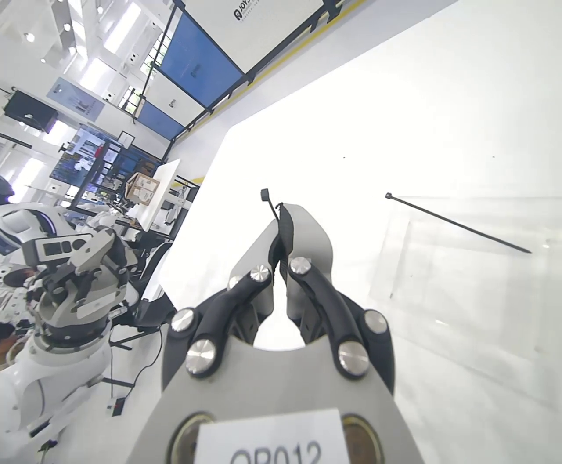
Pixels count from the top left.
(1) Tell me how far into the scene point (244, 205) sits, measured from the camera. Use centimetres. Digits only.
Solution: 43.3
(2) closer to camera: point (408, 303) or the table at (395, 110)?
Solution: point (408, 303)
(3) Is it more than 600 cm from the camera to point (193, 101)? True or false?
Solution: False.
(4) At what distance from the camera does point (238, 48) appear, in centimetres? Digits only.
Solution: 235.8
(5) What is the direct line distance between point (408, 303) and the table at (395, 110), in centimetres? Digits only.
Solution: 23.6
